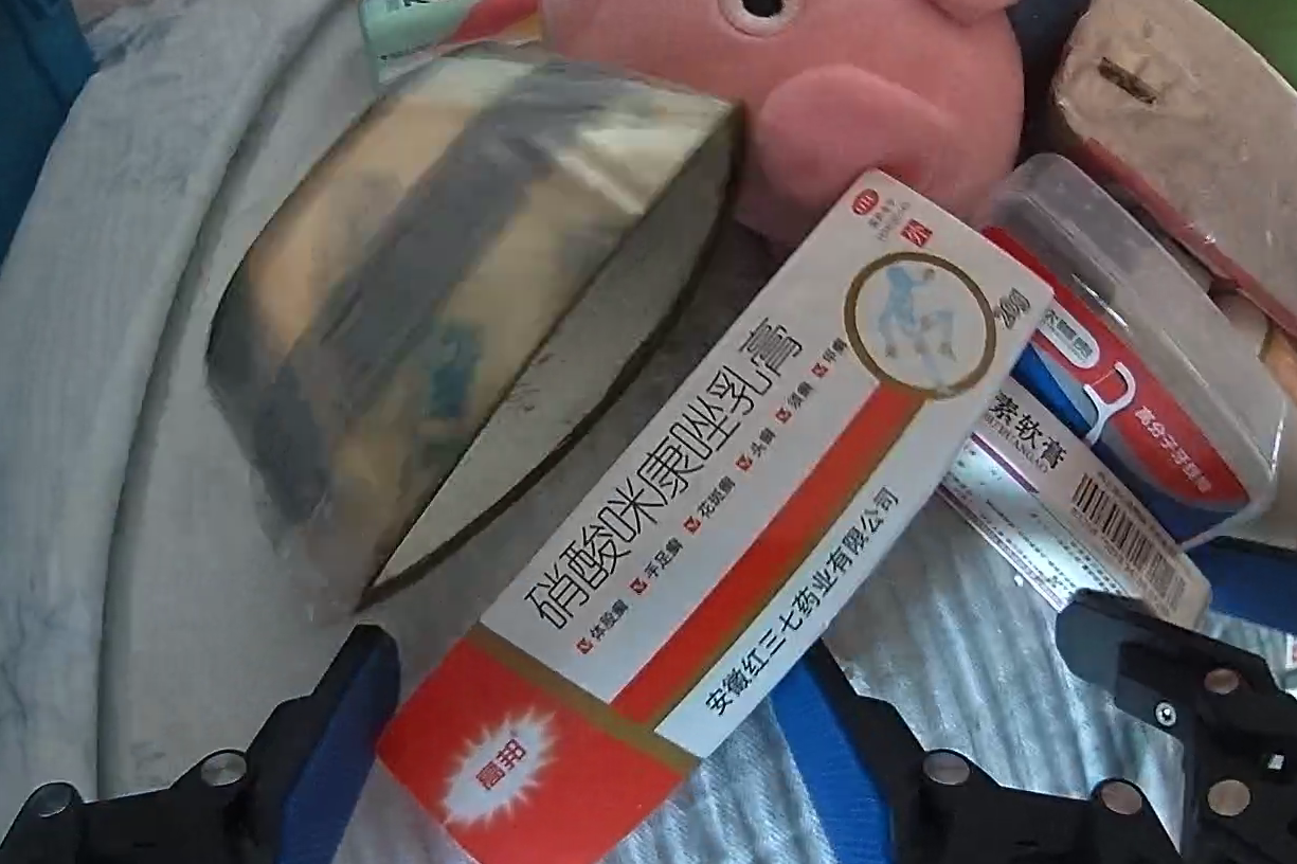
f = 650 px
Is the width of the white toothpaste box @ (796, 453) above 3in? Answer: No
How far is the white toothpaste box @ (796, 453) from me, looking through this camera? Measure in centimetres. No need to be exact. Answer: 9cm
